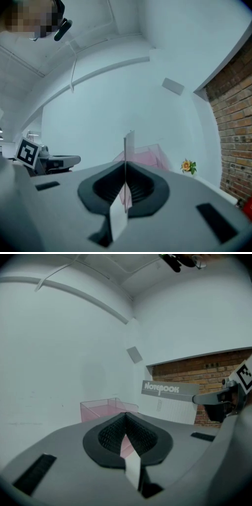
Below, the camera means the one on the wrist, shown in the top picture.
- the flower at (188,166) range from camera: 34.9 centimetres
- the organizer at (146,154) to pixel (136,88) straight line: 69.5 centimetres
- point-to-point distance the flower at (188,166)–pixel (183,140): 33.0 centimetres
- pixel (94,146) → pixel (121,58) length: 119.8 centimetres
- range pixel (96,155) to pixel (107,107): 54.5 centimetres
